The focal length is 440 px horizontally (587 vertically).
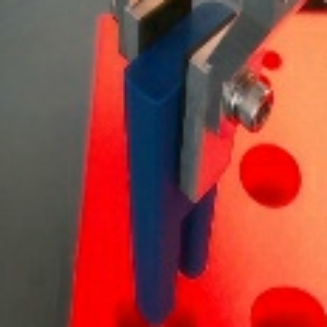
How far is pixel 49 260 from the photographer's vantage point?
0.942 ft

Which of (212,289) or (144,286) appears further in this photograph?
(212,289)

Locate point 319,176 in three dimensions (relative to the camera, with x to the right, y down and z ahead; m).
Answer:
(0.090, 0.006, 0.259)

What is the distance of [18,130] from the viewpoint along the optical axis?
1.126ft

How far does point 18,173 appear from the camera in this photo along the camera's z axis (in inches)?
12.72

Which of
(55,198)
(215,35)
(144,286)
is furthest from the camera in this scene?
(55,198)

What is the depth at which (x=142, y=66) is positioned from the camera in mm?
123

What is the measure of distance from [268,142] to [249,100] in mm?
169

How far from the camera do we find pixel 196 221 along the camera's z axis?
0.18 meters

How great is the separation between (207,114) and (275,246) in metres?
0.14

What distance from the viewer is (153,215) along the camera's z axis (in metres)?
0.14

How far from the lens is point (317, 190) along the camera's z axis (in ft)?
0.83

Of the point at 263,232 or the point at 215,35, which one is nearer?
the point at 215,35

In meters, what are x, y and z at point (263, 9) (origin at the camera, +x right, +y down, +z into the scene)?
(0.022, -0.025, 0.102)

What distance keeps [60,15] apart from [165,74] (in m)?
0.32

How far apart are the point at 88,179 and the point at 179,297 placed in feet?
0.25

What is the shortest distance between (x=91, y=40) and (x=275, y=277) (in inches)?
9.46

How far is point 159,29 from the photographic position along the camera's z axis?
0.13m

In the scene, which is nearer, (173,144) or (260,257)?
(173,144)

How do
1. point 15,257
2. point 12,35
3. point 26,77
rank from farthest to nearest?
point 12,35
point 26,77
point 15,257

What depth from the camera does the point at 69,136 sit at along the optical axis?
340 mm

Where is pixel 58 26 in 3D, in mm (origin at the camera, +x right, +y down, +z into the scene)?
(-94, -90, 404)

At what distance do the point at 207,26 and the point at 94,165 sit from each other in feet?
0.48
